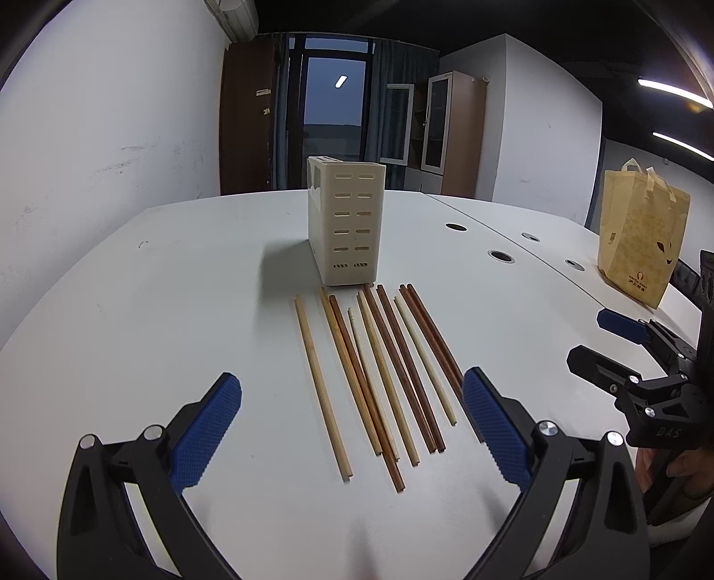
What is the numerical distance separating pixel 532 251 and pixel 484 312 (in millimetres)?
417

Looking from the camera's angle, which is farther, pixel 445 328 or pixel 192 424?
pixel 445 328

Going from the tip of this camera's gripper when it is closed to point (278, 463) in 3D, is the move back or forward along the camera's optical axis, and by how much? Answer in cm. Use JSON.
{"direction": "forward", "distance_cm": 3.4}

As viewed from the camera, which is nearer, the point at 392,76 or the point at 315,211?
the point at 315,211

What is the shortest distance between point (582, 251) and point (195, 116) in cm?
211.9

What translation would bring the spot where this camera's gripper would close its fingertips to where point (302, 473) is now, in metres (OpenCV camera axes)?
(-0.036, 0.086, 0.030)

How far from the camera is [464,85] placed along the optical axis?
1746mm

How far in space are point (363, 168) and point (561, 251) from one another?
0.733 m

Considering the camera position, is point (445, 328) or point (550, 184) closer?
point (445, 328)

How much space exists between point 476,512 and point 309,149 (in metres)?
3.497

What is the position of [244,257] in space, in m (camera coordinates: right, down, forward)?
(-0.192, -0.073, 0.446)

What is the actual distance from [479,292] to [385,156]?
3.082m

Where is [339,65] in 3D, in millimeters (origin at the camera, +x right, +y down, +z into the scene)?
(-186, -2832, 2408)

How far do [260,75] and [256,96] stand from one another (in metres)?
0.198

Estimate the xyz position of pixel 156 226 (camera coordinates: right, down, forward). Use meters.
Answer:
(-0.568, -0.210, 0.613)

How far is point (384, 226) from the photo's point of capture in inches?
24.60

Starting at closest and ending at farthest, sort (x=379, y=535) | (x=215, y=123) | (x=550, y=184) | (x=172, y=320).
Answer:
(x=379, y=535) → (x=172, y=320) → (x=215, y=123) → (x=550, y=184)

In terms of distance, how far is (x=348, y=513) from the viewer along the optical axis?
5.40 inches

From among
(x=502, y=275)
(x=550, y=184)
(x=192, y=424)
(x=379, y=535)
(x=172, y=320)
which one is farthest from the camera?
(x=550, y=184)

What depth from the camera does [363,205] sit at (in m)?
0.317

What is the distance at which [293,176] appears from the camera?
3022 mm

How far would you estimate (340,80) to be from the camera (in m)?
2.529

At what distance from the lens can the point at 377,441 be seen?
186 mm

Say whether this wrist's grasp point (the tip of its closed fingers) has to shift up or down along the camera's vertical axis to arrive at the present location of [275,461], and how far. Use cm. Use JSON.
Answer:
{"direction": "down", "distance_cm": 8.1}

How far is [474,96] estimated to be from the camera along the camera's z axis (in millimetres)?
1814

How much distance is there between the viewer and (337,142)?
296.1 cm

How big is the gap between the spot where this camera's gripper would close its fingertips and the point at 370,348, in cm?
15.0
